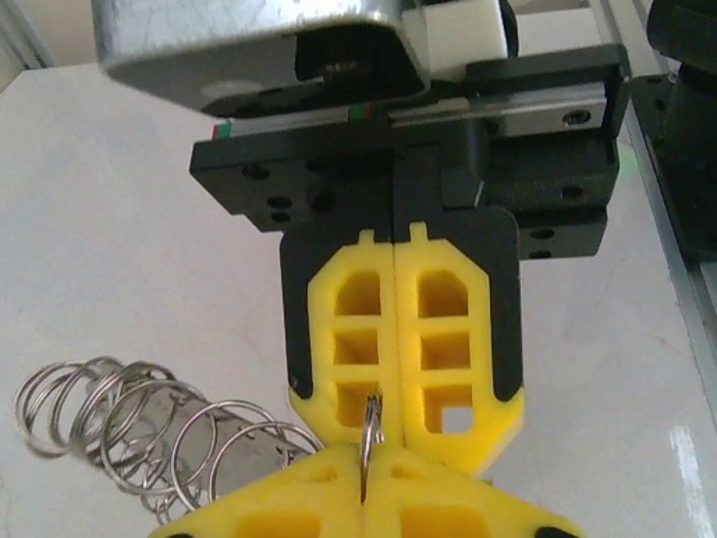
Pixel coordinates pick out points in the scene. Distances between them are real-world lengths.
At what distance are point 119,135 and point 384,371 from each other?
0.532 m

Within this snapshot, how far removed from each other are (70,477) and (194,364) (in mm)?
93

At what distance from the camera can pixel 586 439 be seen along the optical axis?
0.906ft

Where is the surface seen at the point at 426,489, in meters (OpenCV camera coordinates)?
(0.009, 0.030, 0.074)

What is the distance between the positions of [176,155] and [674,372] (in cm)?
43.9

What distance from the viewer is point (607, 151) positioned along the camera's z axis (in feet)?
0.432

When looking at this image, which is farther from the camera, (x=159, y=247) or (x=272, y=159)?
(x=159, y=247)

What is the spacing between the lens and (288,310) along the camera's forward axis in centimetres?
12.2

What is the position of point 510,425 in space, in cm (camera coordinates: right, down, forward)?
(3.1, 3.2, 11.0)

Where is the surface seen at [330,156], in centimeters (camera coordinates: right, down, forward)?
(-0.6, -2.5, 12.4)

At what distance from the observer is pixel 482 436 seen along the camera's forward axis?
11.0 centimetres

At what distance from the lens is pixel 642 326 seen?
31.2 centimetres

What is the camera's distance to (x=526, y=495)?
264 mm

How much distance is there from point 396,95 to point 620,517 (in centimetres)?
23.6

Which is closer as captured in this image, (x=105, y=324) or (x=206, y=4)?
(x=206, y=4)

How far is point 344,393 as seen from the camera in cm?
12.0

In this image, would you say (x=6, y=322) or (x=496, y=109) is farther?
(x=6, y=322)

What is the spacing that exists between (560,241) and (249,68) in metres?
0.108

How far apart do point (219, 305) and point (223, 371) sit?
5.5 cm

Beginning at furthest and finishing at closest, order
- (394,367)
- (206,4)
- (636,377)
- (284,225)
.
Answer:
1. (636,377)
2. (284,225)
3. (394,367)
4. (206,4)

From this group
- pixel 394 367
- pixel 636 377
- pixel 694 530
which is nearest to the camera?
pixel 394 367

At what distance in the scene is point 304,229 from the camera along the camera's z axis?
12.4 centimetres

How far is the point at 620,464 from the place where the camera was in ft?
0.871
